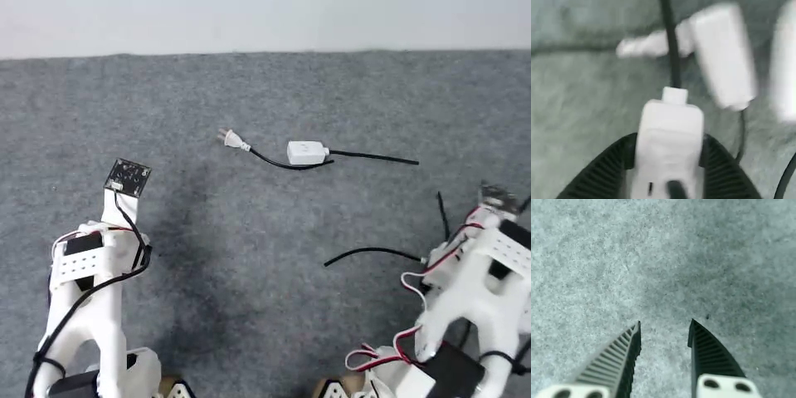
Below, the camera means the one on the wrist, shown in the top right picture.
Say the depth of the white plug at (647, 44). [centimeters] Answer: 12.4cm.
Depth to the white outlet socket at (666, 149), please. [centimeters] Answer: 10.8cm.
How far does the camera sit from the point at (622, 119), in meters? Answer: 0.159m.
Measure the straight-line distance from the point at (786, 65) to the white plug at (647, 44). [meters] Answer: 0.085m.
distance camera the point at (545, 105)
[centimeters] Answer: 15.8cm.
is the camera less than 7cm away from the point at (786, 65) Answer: No.
